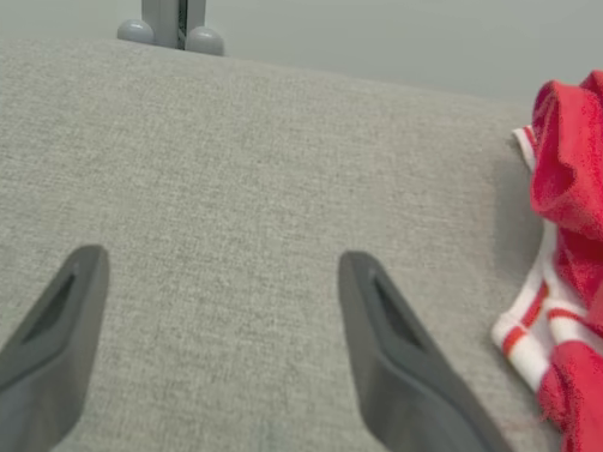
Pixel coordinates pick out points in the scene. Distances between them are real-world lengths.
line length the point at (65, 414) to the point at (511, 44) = 571 mm
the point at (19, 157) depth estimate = 201 mm
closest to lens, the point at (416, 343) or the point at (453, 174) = the point at (416, 343)
